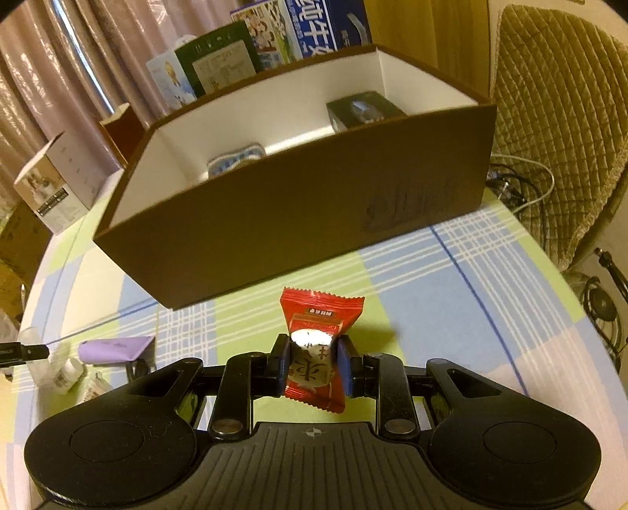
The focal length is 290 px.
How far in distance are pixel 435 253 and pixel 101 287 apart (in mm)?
427

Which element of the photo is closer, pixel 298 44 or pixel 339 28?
pixel 339 28

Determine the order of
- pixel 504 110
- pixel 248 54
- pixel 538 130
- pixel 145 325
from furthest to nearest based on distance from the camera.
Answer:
pixel 504 110 → pixel 538 130 → pixel 248 54 → pixel 145 325

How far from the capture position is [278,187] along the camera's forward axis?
7.80 inches

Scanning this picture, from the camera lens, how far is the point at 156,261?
0.225m

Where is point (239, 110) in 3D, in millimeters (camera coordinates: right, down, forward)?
(-103, -227, 358)

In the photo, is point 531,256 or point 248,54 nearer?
point 531,256

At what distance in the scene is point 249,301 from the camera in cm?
26.9

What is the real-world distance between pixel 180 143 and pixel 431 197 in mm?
351

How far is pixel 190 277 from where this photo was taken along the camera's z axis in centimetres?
25.0

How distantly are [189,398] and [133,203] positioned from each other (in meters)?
0.263

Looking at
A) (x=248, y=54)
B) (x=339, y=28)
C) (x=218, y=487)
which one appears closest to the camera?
(x=218, y=487)

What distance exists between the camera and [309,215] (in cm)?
22.5

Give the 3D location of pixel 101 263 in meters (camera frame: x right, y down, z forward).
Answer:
(-0.334, -0.013, 0.378)

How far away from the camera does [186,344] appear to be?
25.8 cm

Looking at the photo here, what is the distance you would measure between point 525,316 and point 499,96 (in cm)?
67.4

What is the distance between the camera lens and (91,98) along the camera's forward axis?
0.911m

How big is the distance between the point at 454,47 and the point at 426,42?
0.094 m

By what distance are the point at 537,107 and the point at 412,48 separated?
32.9 centimetres

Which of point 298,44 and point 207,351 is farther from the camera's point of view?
point 298,44

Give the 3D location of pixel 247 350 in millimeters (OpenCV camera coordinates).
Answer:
(-56, 67, 240)

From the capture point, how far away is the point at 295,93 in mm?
355

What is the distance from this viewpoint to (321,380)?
13.1 centimetres
